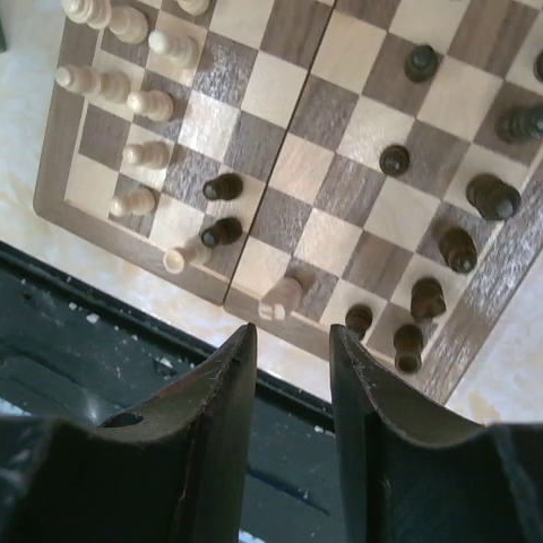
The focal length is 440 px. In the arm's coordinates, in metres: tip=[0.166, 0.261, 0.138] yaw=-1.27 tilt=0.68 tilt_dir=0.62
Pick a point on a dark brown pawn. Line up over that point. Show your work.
Dark brown pawn: pixel (225, 231)
Where the gripper would land: (341, 270)
Error right in the picture ≈ -0.063 m
Error up in the picture ≈ 0.021 m
Picture right, in the arm's axes = (cos(yaw), sin(yaw)) = (cos(-1.27), sin(-1.27)) = (0.296, -0.955)
Picture up, in the arm's axes = (-sin(yaw), cos(yaw)) = (0.955, 0.296)
Move = error right · picture right + error up · picture up = -0.063 · (0.296, -0.955) + 0.021 · (0.955, 0.296) = (0.001, 0.066) m
New position = tip + move = (0.166, 0.261) + (0.001, 0.066) = (0.167, 0.327) m
Length of the move = √(0.001² + 0.066²) = 0.066 m
Lined up before moving (within 0.02 m)? 0.066 ≥ 0.02, so no
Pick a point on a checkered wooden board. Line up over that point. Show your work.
Checkered wooden board: pixel (293, 101)
Where the gripper would land: (341, 270)
Error right in the picture ≈ -0.028 m
Error up in the picture ≈ 0.089 m
Picture right, in the arm's axes = (cos(yaw), sin(yaw)) = (cos(-1.27), sin(-1.27)) = (0.296, -0.955)
Picture up, in the arm's axes = (-sin(yaw), cos(yaw)) = (0.955, 0.296)
Move = error right · picture right + error up · picture up = -0.028 · (0.296, -0.955) + 0.089 · (0.955, 0.296) = (0.077, 0.053) m
New position = tip + move = (0.166, 0.261) + (0.077, 0.053) = (0.243, 0.314) m
Length of the move = √(0.077² + 0.053²) = 0.093 m
Lined up before moving (within 0.02 m)? 0.093 ≥ 0.02, so no
